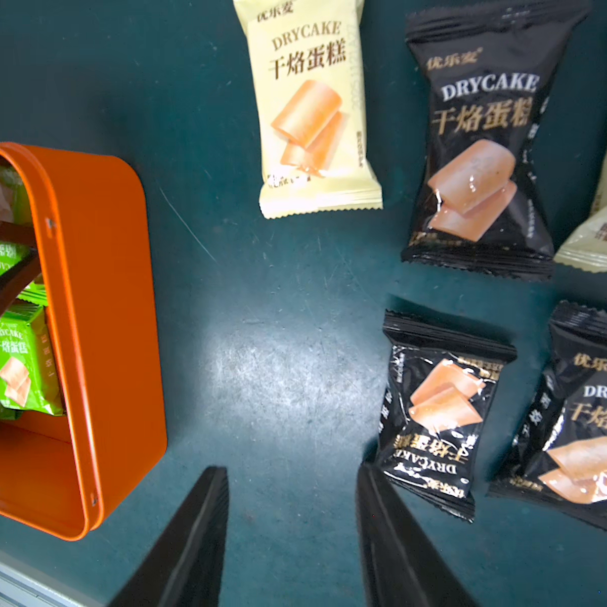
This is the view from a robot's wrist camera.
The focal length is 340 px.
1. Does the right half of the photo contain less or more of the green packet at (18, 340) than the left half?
less
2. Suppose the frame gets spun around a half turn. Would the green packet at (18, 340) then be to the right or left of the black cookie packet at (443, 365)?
right
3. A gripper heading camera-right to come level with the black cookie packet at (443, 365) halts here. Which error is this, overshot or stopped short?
stopped short
